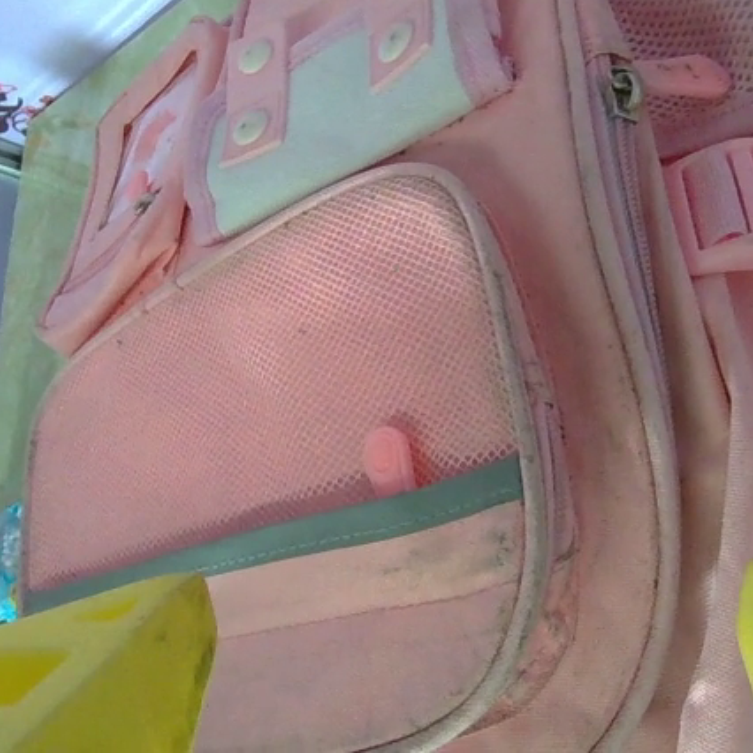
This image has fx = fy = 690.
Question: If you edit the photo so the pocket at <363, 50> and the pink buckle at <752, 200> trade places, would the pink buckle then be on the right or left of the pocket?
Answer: left

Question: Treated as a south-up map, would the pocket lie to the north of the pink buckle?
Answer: no

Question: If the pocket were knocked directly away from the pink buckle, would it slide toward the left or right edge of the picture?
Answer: left

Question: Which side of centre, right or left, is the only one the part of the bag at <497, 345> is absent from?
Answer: left

